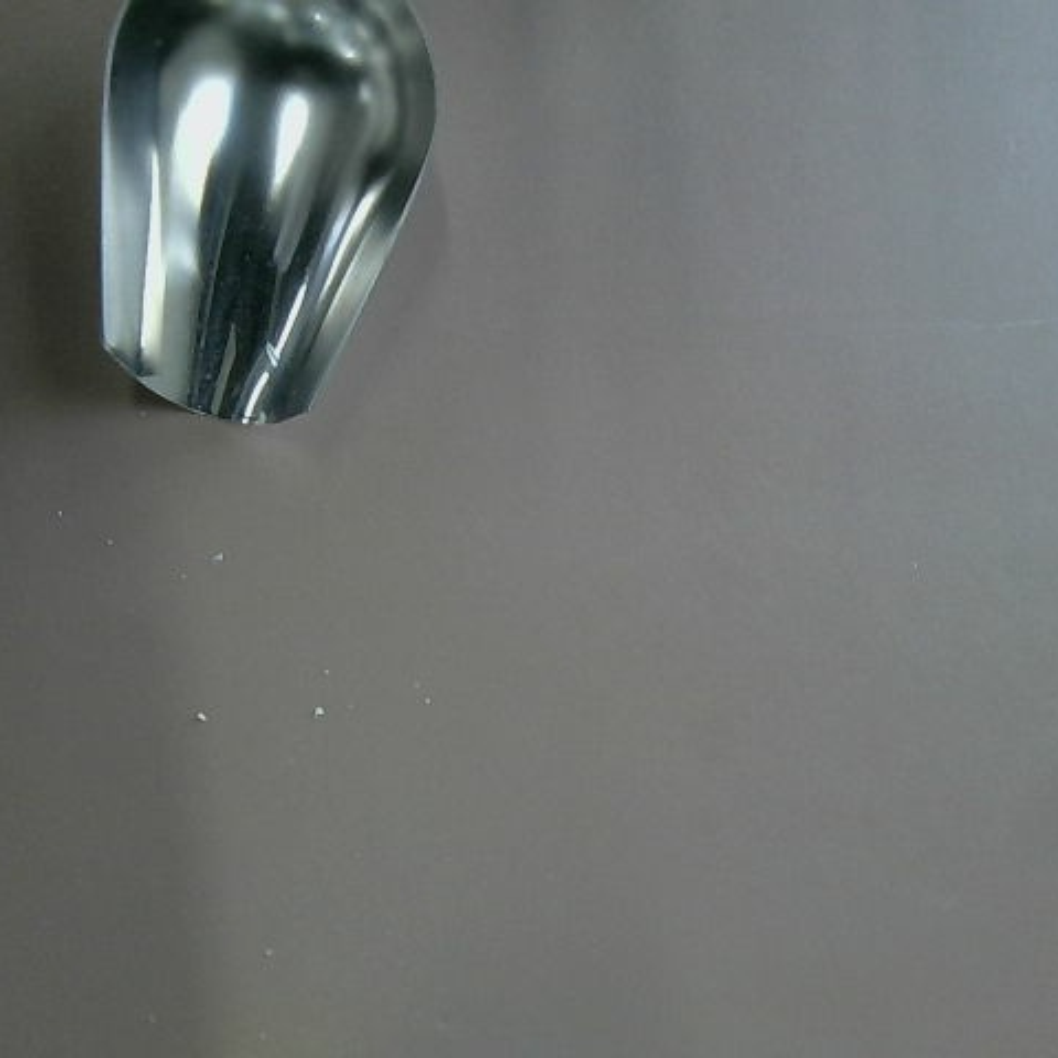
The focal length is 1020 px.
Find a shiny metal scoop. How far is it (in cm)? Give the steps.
Pixel: (267, 122)
Endpoints: (104, 211), (404, 211)
Span in pixels = 404 - 104 = 300 px
True span: about 9.0 cm
Distance from the camera = focal length * true span / span in pixels = 1020 * 9.0 / 300 = 30.6 cm
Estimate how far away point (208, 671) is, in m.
0.349
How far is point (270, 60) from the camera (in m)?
0.311
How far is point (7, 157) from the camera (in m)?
0.331
